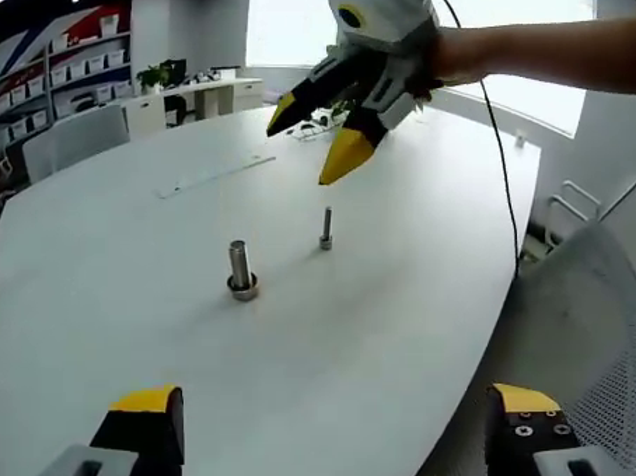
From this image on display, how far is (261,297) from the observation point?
1.041 ft

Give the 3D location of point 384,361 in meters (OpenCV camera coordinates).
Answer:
(0.062, 0.115, 0.254)

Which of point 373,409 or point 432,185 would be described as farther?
point 432,185

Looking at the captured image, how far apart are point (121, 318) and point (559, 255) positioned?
0.56 m

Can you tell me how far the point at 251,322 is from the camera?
287mm

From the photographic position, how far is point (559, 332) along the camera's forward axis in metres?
0.23

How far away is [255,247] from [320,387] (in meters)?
0.22

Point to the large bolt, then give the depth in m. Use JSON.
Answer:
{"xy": [238, 268], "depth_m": 0.292}

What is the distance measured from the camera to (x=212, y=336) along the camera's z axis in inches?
10.53

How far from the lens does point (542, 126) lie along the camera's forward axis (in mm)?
1689

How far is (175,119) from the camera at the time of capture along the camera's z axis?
268.7 centimetres

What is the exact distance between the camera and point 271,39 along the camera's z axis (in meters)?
3.13

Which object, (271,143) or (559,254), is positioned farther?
(271,143)

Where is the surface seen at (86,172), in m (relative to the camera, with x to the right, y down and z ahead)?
(-0.683, -0.209, 0.664)

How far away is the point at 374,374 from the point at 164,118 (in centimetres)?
271.1

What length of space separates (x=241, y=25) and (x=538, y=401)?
14.715 ft

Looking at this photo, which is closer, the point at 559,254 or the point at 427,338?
the point at 427,338

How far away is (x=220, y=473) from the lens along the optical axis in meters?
0.16
